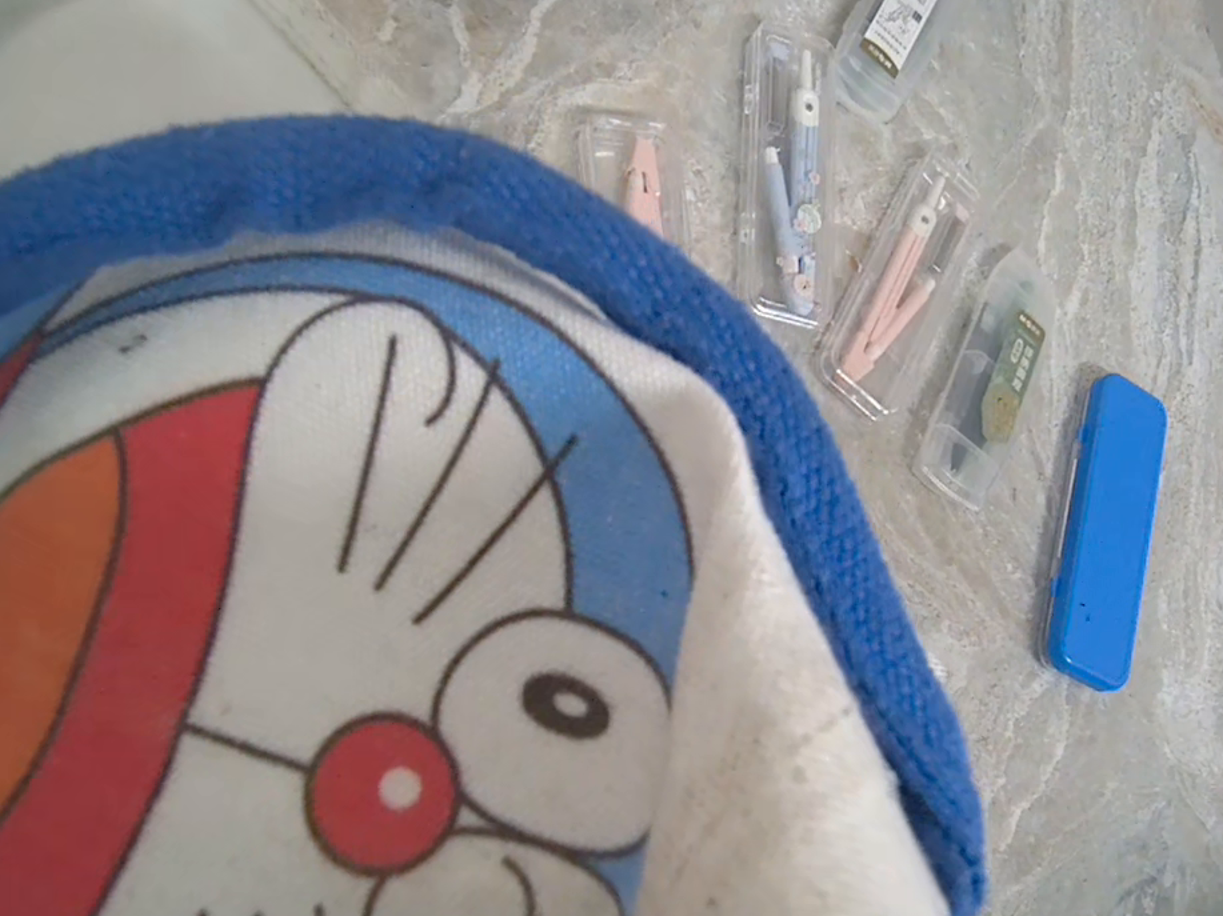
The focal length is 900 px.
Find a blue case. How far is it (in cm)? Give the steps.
Position in the image: (1099, 582)
Edge pixels: (1082, 681), (1132, 384)
Apparent span = √((1132 − 1082)² + (681 − 384)²) = 301 px
Physical span ≈ 15.5 cm
Distance from the camera = focal length × physical span / apparent span = 900 × 15.5 / 301 = 46.3 cm
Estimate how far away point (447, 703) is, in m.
0.129
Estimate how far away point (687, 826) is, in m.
0.099
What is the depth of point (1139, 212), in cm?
52.5
